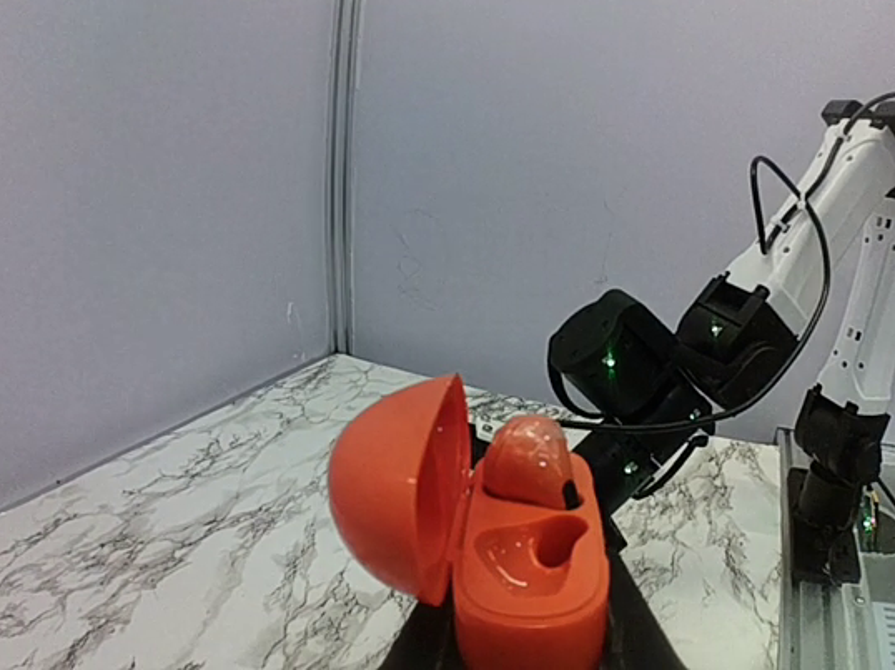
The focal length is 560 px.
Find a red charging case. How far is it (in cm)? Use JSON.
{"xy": [418, 519], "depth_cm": 6.2}
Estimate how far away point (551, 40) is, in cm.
72.7
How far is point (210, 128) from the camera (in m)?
0.647
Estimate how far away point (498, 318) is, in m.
0.848
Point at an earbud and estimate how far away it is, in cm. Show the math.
Position in the image: (524, 469)
Endpoints: (487, 450), (570, 467)
Span in the image = sqrt((570 - 487)^2 + (467 - 450)^2) = 85 px
Actual span ≈ 1.3 cm
Distance from the camera = focal length * actual span / span in the image = 560 * 1.3 / 85 = 8.6 cm
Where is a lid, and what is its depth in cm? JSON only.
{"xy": [400, 471], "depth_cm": 6.5}
